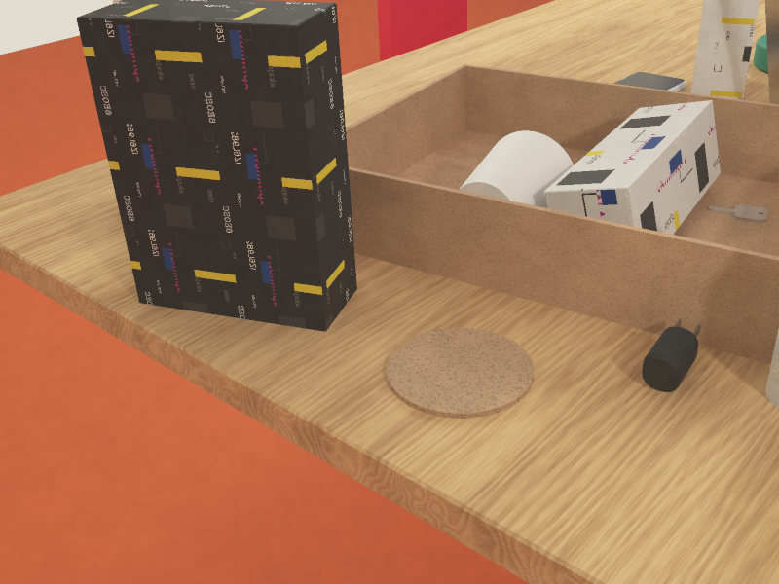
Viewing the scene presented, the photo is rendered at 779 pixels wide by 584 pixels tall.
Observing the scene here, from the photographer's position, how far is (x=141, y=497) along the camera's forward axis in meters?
1.639

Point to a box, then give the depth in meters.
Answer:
(645,169), 0.634 meters

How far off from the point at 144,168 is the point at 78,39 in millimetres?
4713

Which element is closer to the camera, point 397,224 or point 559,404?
point 559,404

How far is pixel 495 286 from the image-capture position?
65.8 centimetres

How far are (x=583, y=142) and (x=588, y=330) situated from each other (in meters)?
0.339

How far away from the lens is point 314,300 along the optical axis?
23.97 inches

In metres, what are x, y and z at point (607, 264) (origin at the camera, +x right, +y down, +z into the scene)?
(0.150, -0.019, 0.596)

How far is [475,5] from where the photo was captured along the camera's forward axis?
5.138 metres

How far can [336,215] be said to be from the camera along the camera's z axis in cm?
60.9

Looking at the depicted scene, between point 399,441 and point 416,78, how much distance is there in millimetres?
737

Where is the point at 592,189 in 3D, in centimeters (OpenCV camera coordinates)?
(14.7, -7.4, 62.5)

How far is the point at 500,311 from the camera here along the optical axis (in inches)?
24.94

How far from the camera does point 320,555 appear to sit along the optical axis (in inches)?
58.91

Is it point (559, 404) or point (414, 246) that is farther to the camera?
point (414, 246)

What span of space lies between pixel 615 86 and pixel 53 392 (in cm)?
153.4

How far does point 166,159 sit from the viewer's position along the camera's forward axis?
1.936 ft

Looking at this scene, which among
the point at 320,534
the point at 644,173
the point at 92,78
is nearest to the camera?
the point at 92,78
